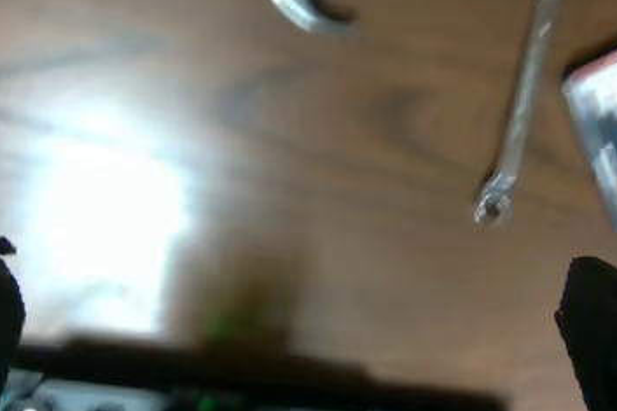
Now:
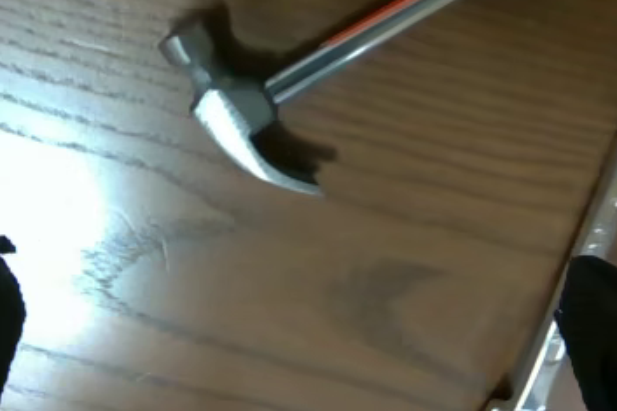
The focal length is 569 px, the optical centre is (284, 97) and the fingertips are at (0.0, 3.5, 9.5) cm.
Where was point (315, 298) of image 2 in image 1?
[356, 113]
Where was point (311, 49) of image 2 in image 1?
out of view
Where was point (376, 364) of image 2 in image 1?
[401, 160]
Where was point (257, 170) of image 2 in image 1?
[310, 26]
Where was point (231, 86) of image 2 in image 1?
out of view
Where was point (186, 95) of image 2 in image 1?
out of view
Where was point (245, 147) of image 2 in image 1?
[301, 9]
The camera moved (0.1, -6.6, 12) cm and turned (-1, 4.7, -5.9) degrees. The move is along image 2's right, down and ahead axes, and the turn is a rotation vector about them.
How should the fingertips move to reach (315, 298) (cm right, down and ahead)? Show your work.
Same point in image 1: (356, 113)
Lens distortion: small
Without the rotation = (356, 113) rotated by (1, -4.7, 5.9) degrees = (308, 108)
Disparity in y = 108 - 298 = -190 px
Pixels from centre = 108 - 97 = 11 px
Depth = (focal length * move down - pixels from centre * move ahead) / disparity = (569 * (-6.6) - 11 * 12) / (-190) = (-3755.4 - 132) / (-190) = -3887.4 / (-190) = 20.5 cm
Right of the camera = (x - centre x) * depth / focal length = (315 - 284) * 20.5 / 569 = 1.1 cm
Down from the camera = (y - centre y) * depth / focal length = (298 - 97) * 20.5 / 569 = 7.2 cm
From the fingertips = (right, down, depth) - fingertips = (1.1, 7.2, 20.5) - (0.0, 3.5, 9.5) = (1.1, 3.7, 11.0) cm
Between the fingers? no
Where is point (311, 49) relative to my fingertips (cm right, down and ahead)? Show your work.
Same point in image 1: out of view, so can't triangulate
Estimated depth ~ 17.9 cm
Right of the camera = (x - centre x) * depth / focal length = (311 - 284) * 17.9 / 569 = 0.8 cm
Down from the camera = (y - centre y) * depth / focal length = (49 - 97) * 17.9 / 569 = -1.5 cm
From the fingertips = (right, down, depth) - fingertips = (0.8, -1.5, 17.9) - (0.0, 3.5, 9.5) = (0.8, -5.0, 8.4) cm
Between the fingers? no
